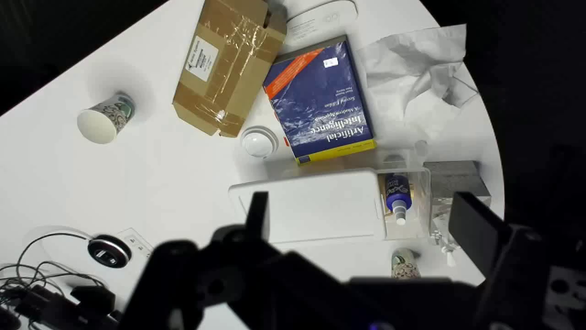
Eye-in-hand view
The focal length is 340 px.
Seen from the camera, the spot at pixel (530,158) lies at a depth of 1644 millimetres.
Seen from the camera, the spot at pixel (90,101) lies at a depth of 800 millimetres.
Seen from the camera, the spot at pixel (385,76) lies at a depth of 681 millimetres.
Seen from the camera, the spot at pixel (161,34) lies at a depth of 691 millimetres.
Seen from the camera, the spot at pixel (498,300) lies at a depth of 78 millimetres.
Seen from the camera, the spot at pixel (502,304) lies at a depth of 76 millimetres.
